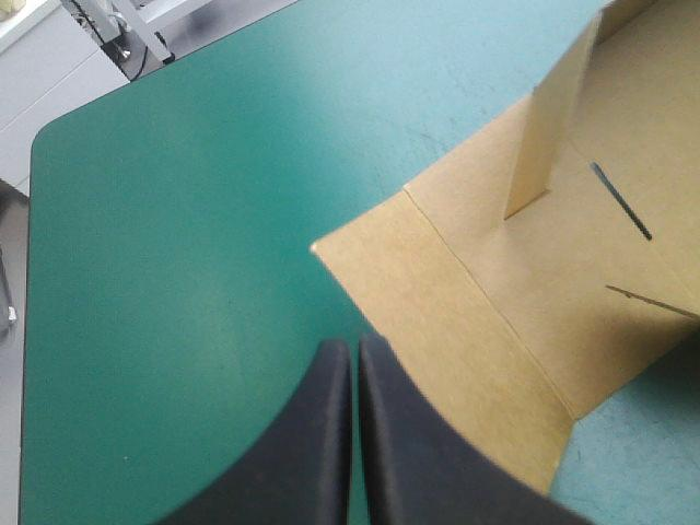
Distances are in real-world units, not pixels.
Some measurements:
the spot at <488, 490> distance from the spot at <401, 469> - 0.011 m.
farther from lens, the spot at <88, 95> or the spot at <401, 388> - The spot at <88, 95>.
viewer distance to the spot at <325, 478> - 0.068 m.
